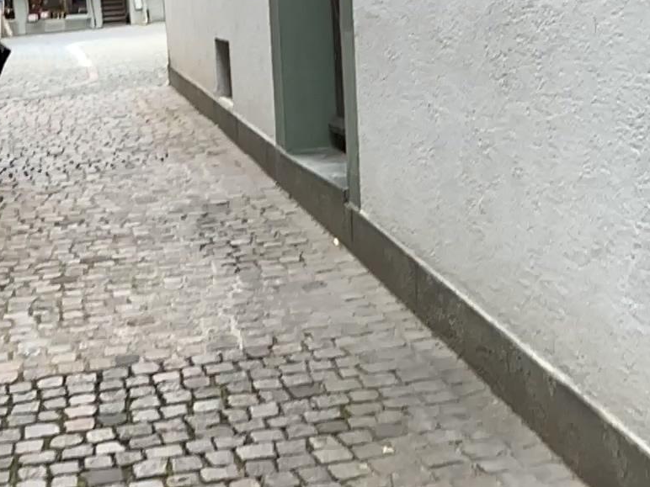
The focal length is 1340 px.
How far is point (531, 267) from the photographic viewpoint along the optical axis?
136 inches

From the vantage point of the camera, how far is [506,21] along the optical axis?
3490 mm

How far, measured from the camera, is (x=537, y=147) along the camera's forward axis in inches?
132

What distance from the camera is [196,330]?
14.9ft

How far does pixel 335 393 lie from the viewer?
3879 mm

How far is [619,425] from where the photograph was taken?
117 inches

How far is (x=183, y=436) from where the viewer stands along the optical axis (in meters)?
3.62
